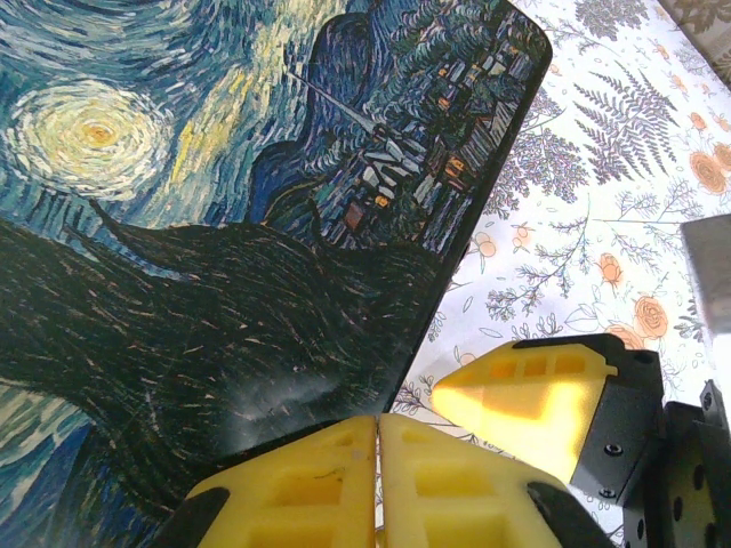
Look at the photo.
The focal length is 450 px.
<question>Could you estimate how far the point at (24, 288) is from the camera in m? Format: JSON</question>
<answer>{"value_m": 0.081}</answer>
<question>Could you estimate how far the point at (13, 311) is from the camera in m? Format: JSON</question>
<answer>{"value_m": 0.079}</answer>
<question>Could you estimate how far the point at (660, 56) is from the camera in m? Format: JSON</question>
<answer>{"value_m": 0.409}</answer>
<question>Could you estimate how far the point at (487, 252) is from the camera in m? Format: JSON</question>
<answer>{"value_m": 0.244}</answer>
<question>Could you estimate how far the point at (371, 33) is from the camera in m? Format: JSON</question>
<answer>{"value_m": 0.141}</answer>
<question>Could you estimate how far the point at (248, 85) is from the camera in m? Format: JSON</question>
<answer>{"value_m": 0.117}</answer>
<question>I want to know how far the point at (94, 481) is from the camera. I need it in m. Format: JSON</question>
<answer>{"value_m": 0.076}</answer>
<question>Determine the distance from the point at (660, 56) to the point at (371, 33). I need it in m. Format: JSON</question>
<answer>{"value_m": 0.400}</answer>
